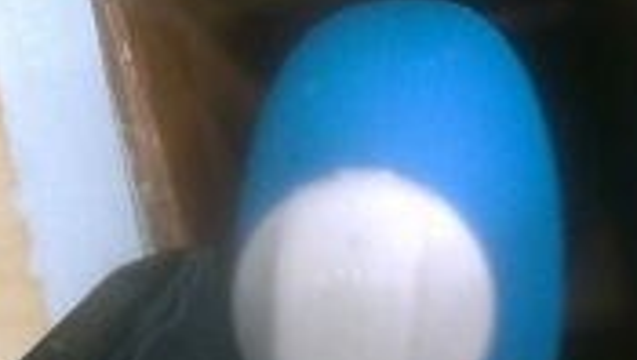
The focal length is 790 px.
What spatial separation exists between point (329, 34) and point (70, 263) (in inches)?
8.77

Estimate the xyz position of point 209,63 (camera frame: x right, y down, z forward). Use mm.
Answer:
(-21, -23, 165)

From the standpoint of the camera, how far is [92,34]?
325 mm

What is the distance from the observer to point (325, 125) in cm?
11.8

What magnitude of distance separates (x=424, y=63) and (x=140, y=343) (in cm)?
6.6

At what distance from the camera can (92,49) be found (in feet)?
1.067

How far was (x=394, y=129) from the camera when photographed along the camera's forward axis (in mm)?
117

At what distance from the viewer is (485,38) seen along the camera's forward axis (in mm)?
118

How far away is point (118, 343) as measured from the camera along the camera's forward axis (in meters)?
0.077

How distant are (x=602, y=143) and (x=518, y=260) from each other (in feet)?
0.542

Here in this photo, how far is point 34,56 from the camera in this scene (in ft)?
1.089

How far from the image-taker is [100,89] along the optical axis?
12.76 inches

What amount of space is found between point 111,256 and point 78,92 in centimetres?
6.5

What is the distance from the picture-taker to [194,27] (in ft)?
0.527

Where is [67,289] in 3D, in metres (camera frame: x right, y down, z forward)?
(-0.099, 0.045, 0.327)

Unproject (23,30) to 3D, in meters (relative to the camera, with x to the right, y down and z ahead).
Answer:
(-0.113, -0.057, 0.333)

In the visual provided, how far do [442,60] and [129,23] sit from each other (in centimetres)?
5.1
